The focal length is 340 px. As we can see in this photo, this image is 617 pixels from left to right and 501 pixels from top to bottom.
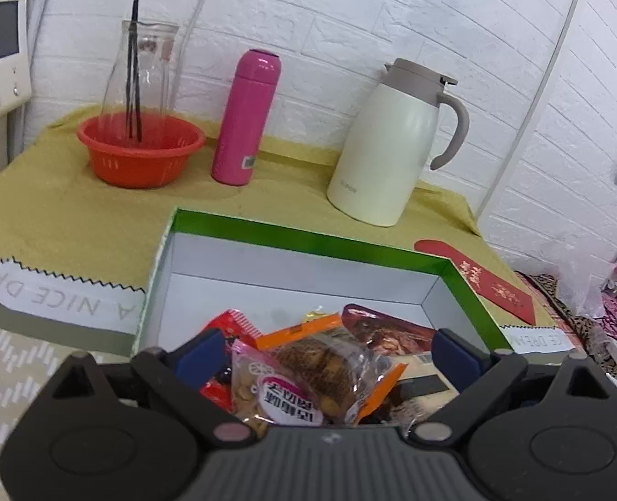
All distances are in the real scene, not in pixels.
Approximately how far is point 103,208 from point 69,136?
237mm

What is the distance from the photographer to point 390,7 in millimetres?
449

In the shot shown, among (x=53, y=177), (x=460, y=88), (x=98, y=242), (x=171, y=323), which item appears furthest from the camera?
(x=460, y=88)

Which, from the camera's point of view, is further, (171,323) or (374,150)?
(374,150)

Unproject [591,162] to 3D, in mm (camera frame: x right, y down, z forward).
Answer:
(771, -245, 679)

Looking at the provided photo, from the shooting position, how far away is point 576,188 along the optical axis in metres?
0.722

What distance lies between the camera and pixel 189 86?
48.4cm

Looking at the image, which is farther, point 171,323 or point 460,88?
point 460,88

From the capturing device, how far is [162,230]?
352mm

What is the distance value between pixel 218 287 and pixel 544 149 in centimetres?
76.4

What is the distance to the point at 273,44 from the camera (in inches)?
18.43

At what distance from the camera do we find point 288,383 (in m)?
0.191

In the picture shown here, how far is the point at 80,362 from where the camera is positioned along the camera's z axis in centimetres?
7.9

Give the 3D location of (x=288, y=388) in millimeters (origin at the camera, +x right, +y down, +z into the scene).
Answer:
(-12, 80, 188)

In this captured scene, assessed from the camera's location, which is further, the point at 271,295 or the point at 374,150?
the point at 374,150

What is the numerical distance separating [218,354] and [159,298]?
12.7cm

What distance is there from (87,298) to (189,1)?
17.71 inches

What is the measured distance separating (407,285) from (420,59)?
411mm

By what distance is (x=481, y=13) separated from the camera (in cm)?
45.8

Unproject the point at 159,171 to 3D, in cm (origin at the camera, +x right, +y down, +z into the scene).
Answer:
(-18.9, -9.8, 39.4)

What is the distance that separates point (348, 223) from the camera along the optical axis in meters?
0.518

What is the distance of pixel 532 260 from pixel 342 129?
0.693 meters

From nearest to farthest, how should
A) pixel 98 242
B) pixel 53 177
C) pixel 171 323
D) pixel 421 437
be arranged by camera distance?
1. pixel 421 437
2. pixel 171 323
3. pixel 98 242
4. pixel 53 177
